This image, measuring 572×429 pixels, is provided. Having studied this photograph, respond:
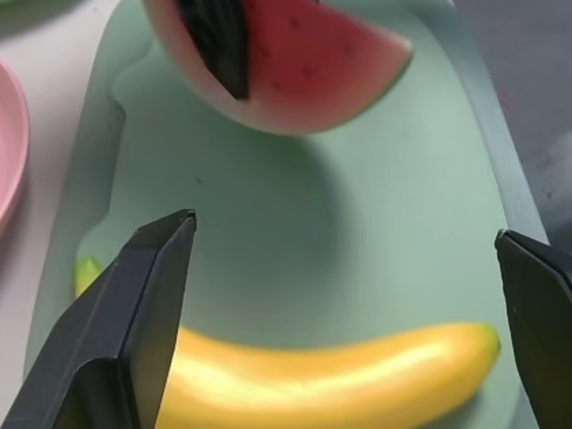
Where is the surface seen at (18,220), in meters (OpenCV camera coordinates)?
(-0.120, 0.003, 0.243)

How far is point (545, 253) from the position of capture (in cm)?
10.5

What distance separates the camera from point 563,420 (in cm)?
9.1

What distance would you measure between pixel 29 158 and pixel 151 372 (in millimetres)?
202

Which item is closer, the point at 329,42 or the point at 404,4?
the point at 329,42

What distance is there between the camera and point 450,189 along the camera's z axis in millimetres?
264

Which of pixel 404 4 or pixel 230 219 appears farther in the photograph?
pixel 404 4

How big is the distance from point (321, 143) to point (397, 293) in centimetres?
8.9

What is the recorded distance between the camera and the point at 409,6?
0.344 meters

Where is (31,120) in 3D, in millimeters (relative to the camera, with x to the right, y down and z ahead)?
(-128, -48, 274)

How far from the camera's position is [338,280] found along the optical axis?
9.21 inches

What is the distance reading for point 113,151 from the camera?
0.266 metres

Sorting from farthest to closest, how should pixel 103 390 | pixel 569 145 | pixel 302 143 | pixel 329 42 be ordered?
pixel 569 145 → pixel 302 143 → pixel 329 42 → pixel 103 390

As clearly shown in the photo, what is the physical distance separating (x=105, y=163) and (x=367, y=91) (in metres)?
0.136

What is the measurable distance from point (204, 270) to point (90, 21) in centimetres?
17.9

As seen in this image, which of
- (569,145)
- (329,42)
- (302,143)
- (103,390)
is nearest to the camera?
(103,390)

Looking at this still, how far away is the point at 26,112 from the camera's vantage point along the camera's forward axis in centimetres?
24.6

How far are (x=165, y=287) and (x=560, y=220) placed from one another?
50.9 cm

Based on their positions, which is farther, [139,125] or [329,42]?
[139,125]

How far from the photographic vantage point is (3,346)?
0.697 feet

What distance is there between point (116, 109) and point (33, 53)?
0.064 metres

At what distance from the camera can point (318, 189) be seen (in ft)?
0.854

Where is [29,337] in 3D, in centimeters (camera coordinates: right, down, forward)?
(-10.2, 4.9, 21.5)
